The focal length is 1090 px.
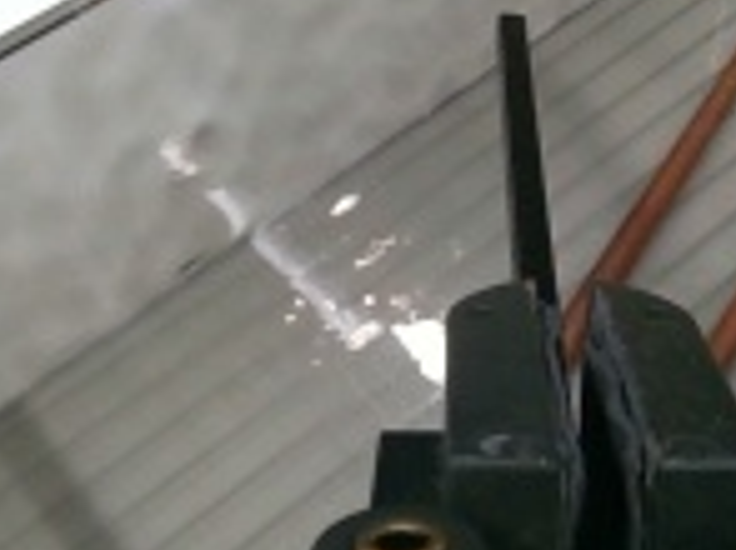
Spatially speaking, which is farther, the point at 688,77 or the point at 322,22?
the point at 688,77

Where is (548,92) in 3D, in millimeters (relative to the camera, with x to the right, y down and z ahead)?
(43, -43, 253)

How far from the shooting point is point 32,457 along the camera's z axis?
0.219 meters

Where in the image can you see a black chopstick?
(528, 167)

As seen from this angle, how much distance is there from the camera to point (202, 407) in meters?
0.220

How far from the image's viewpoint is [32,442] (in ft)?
0.725

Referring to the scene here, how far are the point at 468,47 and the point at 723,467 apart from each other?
190 mm

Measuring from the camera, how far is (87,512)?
0.692ft

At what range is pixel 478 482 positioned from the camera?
7.4cm

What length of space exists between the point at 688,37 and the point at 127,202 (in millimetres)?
137

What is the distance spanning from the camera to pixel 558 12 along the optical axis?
262 mm

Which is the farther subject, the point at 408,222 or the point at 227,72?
the point at 408,222

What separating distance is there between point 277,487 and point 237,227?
0.196ft

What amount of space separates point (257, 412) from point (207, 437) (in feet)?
0.035

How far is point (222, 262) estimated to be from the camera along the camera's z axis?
0.783ft

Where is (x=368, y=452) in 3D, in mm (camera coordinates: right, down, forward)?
(0, 34, 209)

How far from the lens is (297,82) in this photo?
0.224 meters

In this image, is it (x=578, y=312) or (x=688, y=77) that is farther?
(x=688, y=77)
